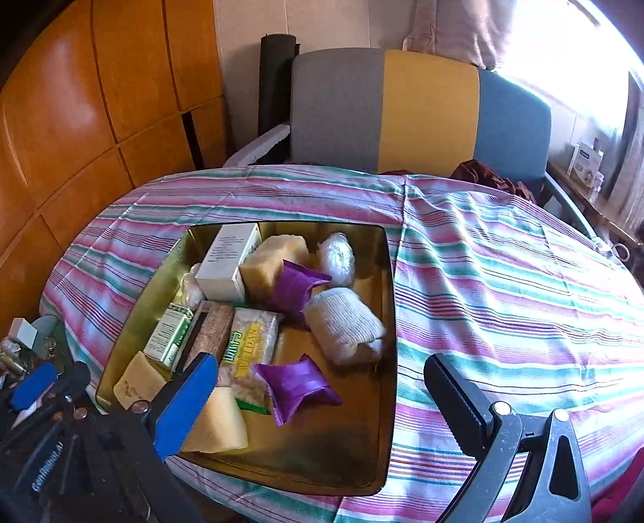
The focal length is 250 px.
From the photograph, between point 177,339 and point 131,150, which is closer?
point 177,339

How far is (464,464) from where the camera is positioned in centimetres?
14.6

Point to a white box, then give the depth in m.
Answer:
[228, 262], 0.257 m

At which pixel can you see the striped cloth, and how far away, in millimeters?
(503, 282), 285 millimeters

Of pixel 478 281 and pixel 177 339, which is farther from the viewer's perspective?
pixel 478 281

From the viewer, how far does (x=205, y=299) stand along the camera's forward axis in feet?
0.884

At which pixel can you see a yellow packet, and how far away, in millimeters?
(252, 346), 214 millimeters

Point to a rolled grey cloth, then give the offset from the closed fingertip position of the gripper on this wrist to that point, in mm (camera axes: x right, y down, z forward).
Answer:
[346,322], offset (20, -3, 71)

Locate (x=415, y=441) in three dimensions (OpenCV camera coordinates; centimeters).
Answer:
(8.3, 13.9, 17.1)

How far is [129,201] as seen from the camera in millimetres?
534

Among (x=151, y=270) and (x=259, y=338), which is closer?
(x=259, y=338)

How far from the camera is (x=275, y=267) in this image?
0.253 metres

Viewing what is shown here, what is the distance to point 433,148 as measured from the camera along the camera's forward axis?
766mm

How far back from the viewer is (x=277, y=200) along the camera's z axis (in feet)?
1.402

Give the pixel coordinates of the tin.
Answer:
[387, 306]

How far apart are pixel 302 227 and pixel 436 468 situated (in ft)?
0.986

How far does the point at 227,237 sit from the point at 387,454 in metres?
0.279

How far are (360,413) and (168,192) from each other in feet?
2.091

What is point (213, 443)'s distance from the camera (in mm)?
148

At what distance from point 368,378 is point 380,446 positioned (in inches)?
2.61

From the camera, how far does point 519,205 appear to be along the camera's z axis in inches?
15.72

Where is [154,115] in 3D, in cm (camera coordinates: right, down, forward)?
(-67.0, -67.1, 65.6)
